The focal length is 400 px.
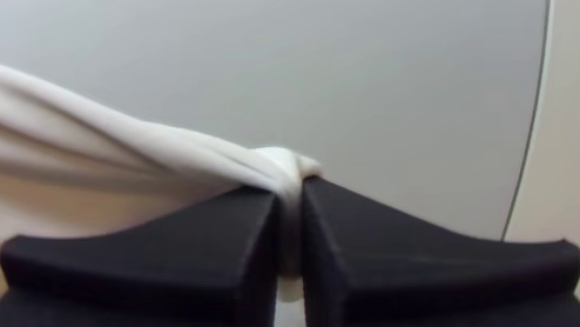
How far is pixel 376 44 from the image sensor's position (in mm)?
496

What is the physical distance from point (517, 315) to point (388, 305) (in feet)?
0.06

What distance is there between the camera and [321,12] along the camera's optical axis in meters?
0.47

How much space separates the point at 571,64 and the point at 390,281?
71.4cm

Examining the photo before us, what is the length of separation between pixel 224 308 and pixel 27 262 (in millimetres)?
25

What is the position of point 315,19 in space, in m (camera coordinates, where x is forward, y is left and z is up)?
(0.474, -0.031, 0.176)

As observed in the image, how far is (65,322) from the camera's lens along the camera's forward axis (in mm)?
39

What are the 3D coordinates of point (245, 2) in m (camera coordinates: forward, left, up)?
(0.453, 0.054, 0.190)

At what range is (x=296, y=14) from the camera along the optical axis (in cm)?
46.8

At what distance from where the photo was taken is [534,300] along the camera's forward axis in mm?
44

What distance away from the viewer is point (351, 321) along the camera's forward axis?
44 mm

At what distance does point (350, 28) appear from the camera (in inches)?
19.08

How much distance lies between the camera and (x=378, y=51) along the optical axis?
0.50m

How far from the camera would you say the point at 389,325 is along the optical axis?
4.4cm

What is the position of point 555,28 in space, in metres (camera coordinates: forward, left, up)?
(0.535, -0.443, 0.199)
